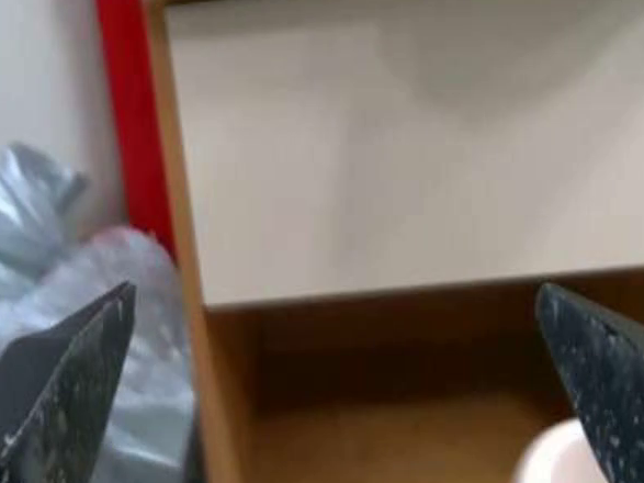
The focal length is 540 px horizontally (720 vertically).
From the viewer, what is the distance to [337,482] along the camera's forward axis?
0.523 meters

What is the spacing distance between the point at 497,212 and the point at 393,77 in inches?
3.75

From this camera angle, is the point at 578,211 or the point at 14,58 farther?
the point at 14,58

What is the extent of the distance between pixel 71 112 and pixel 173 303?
1.558 feet

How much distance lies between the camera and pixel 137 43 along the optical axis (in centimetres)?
76.4

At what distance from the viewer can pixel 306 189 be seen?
33.9 centimetres

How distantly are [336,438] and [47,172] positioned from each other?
0.505 m

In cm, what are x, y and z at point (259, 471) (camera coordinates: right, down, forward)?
(-6.4, 17.7, 53.7)

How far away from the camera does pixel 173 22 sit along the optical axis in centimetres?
30.6

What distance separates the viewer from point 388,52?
314mm

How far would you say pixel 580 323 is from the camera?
0.117m

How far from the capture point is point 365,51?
12.35 inches

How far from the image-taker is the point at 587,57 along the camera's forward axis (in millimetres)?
319

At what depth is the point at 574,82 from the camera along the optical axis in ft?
1.062

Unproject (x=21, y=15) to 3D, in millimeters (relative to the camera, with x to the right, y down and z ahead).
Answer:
(-466, -262, 819)

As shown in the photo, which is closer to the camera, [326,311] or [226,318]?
[226,318]

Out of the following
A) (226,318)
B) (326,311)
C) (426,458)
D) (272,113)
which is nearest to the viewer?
(272,113)

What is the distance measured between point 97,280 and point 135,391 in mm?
215

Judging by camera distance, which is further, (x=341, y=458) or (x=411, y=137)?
(x=341, y=458)

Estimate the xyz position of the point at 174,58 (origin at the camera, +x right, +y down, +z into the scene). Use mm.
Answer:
(-86, -80, 314)

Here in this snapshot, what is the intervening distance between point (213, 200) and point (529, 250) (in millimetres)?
206

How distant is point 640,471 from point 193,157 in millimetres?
281

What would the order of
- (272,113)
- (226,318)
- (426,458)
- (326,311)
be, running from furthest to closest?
(326,311)
(426,458)
(226,318)
(272,113)
